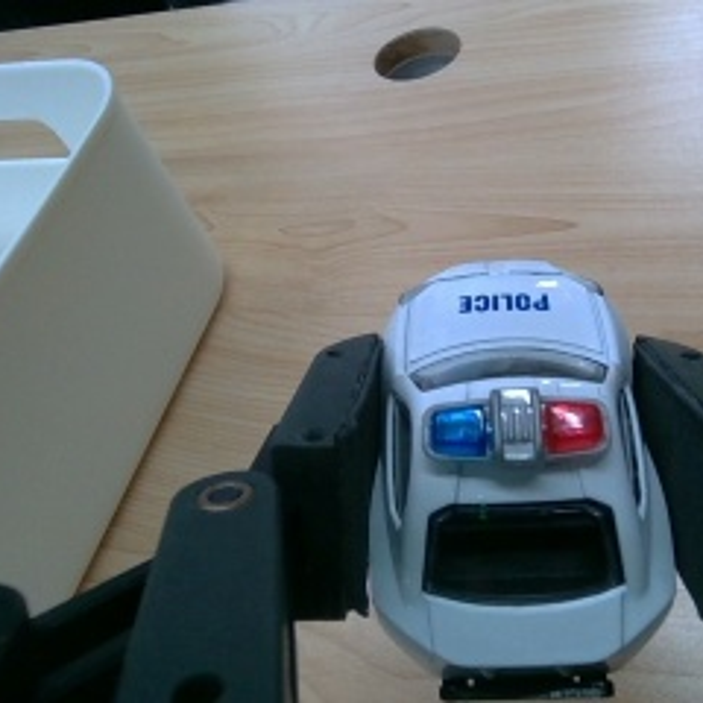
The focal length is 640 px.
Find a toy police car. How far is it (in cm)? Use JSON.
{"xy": [519, 549], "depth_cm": 8.0}
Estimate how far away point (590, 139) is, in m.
0.284
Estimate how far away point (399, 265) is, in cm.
26.5
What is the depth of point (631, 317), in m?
0.226
